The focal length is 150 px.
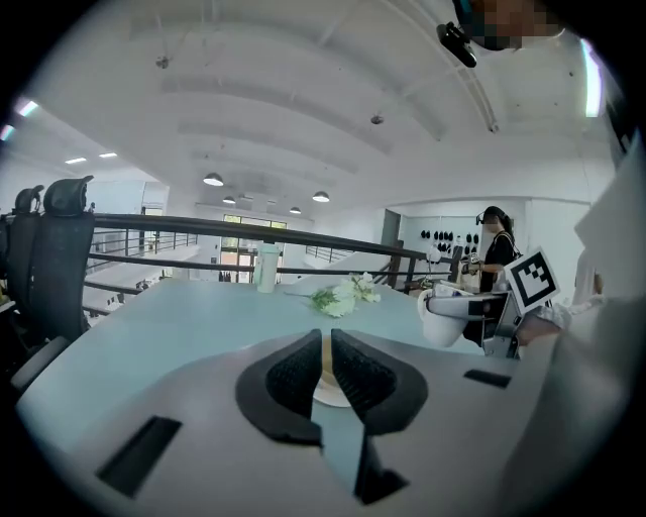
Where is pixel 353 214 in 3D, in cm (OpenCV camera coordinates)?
(111.1, -148.3, 533.2)

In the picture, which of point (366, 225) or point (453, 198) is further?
point (366, 225)

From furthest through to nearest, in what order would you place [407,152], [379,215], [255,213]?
1. [255,213]
2. [379,215]
3. [407,152]

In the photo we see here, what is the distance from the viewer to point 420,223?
178.83 inches

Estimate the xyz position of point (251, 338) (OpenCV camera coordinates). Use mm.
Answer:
(-156, 182, 292)

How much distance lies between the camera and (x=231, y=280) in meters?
6.48

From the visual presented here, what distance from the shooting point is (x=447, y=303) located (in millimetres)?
171

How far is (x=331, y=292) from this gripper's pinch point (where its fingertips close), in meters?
0.38

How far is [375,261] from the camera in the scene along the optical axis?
311.2 cm

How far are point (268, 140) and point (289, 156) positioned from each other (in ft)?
2.52

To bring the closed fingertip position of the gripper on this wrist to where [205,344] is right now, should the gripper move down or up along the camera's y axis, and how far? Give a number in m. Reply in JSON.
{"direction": "down", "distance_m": 0.124}

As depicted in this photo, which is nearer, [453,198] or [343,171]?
[453,198]

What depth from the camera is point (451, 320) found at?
6.77 inches

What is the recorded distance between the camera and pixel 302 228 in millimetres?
7611

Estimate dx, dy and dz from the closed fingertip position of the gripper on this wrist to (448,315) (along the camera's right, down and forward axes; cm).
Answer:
(16.7, 3.0, 5.8)

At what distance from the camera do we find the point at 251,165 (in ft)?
13.80

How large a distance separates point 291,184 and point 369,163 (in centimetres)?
305.9

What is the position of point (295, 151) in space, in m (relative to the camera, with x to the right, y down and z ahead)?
(-0.773, -2.897, 3.742)

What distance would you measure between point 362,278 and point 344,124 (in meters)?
3.64

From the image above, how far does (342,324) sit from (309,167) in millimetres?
5076

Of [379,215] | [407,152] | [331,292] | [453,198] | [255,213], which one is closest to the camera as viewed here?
[331,292]

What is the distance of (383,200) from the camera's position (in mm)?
3754

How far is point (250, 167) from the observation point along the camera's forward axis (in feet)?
13.93

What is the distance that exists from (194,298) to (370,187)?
4684 millimetres

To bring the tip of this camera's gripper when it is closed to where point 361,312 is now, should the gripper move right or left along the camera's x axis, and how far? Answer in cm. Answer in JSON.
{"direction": "right", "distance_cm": 13.0}

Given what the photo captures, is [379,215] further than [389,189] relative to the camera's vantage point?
Yes

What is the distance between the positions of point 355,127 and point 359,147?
0.69 meters
